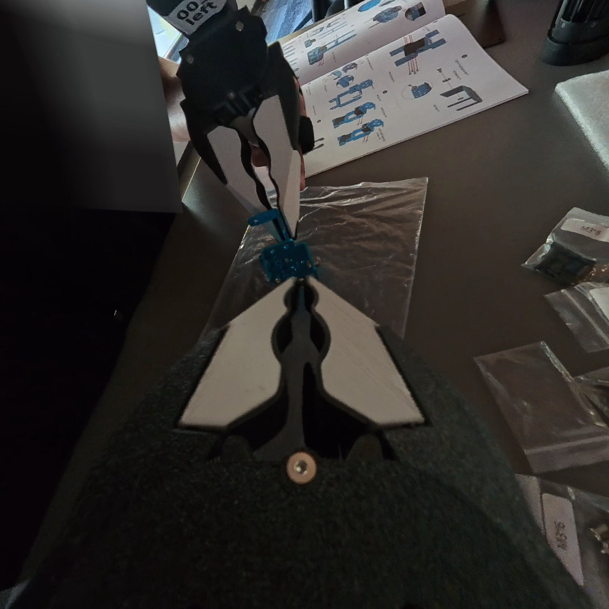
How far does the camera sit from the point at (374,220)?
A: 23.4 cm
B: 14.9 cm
A: 23.4 cm
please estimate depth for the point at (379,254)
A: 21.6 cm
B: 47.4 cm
A: 21.6 cm
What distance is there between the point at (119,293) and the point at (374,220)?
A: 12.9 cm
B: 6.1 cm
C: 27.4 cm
C: 27.4 cm
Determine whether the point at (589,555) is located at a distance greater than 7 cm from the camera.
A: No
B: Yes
B: Yes
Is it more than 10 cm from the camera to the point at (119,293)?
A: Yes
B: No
A: Yes
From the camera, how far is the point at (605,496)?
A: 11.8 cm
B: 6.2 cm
A: 11.8 cm
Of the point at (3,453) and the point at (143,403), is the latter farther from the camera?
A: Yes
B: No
B: No
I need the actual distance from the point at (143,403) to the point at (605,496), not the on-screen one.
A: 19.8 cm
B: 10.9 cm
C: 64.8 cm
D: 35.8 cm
A: 19.8 cm
